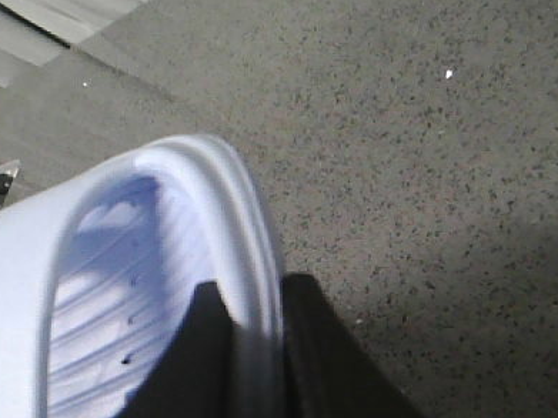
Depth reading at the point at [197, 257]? Depth: 14.7 centimetres.
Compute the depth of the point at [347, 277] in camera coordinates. Its depth is about 37.2 centimetres.
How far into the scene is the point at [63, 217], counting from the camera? Around 13.9 centimetres.
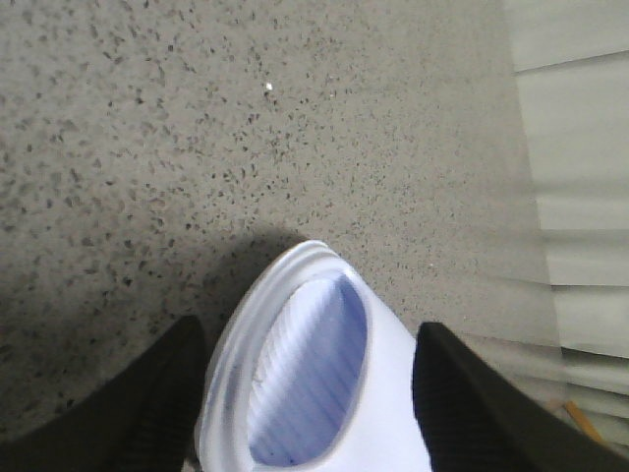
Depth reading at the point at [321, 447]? Depth: 15.5 centimetres.
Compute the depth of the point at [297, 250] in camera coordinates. Its depth is about 17.2 centimetres.
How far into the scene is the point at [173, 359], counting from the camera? Around 9.0 centimetres.
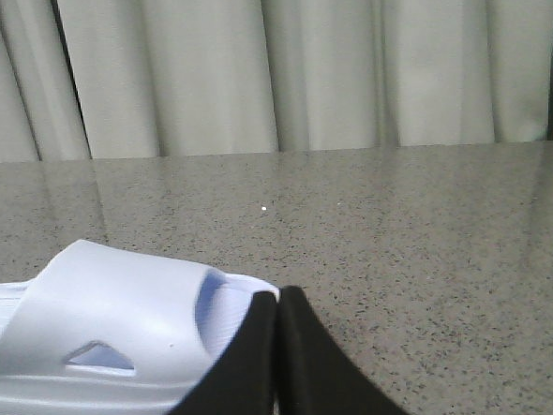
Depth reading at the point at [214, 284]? Depth: 25.8 centimetres.
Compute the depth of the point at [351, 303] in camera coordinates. Its depth is about 29.3 centimetres.
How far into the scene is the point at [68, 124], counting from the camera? Around 64.5 centimetres.
